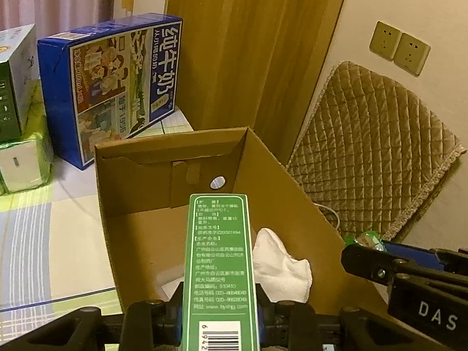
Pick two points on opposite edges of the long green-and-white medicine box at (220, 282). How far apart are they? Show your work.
Physical size ~ 2.8 cm
Edge pixels: (184, 282), (254, 282)
Apparent size = 254 - 184 = 70 px
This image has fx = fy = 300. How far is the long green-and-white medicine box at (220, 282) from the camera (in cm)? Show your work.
Distance = focal length * physical size / apparent size = 300 * 2.8 / 70 = 12.0 cm
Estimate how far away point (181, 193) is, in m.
0.440
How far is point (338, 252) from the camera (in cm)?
28.7
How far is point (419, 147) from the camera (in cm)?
54.5
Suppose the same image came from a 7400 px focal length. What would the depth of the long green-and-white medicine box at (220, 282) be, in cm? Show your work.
Distance = focal length * physical size / apparent size = 7400 * 2.8 / 70 = 296.0 cm
